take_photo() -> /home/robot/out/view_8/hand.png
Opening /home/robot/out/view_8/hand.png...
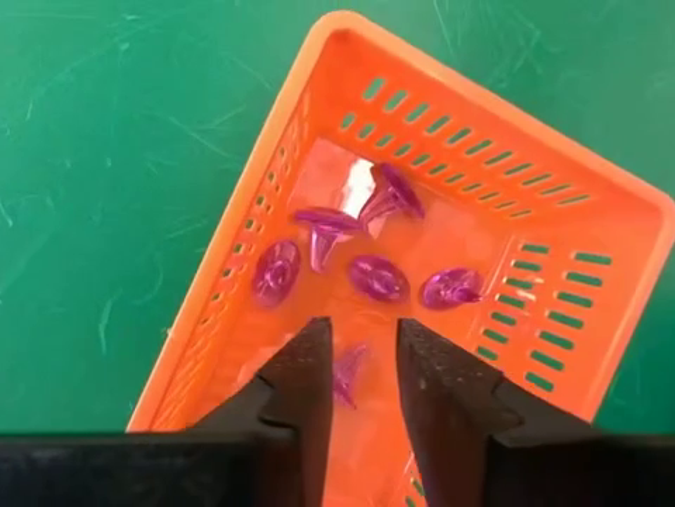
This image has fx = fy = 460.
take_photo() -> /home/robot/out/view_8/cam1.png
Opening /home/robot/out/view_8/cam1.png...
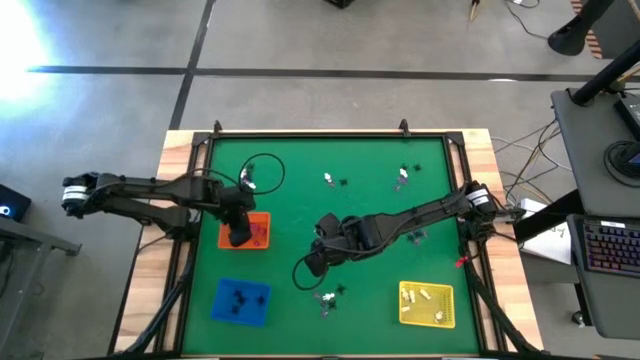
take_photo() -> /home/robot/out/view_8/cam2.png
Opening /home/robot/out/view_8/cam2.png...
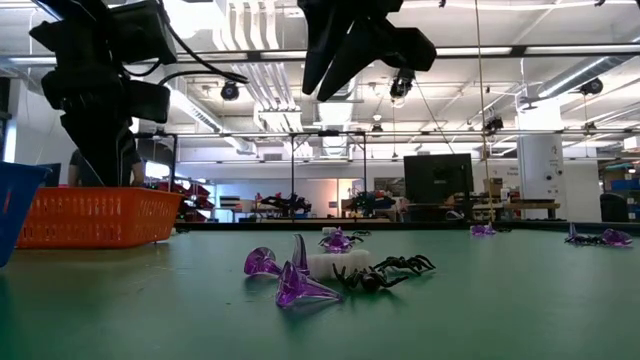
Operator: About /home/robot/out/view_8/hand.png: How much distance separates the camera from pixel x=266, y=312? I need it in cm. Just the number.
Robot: 16.0
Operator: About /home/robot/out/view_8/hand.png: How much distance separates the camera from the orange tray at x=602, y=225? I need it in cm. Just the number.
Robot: 14.0
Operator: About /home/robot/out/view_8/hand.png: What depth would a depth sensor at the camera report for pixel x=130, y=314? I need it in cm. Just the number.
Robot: 15.5
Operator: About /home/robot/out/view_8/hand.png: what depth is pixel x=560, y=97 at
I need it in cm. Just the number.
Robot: 18.0
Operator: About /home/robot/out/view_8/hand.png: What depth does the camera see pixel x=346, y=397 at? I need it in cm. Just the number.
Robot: 16.9
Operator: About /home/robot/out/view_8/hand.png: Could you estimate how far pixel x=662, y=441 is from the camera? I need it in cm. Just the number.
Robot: 3.6
